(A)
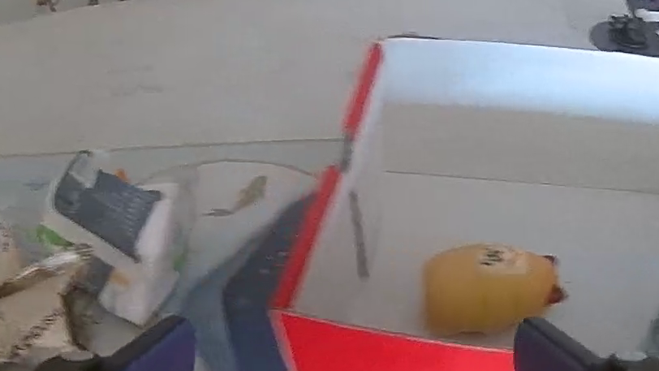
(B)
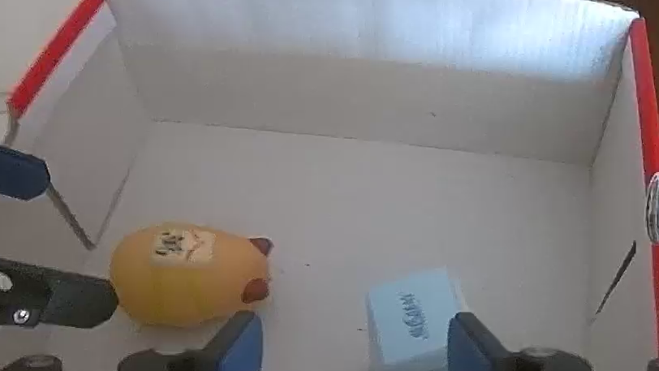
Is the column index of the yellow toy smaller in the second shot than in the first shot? Yes
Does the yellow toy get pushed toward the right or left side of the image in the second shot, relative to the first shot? Left
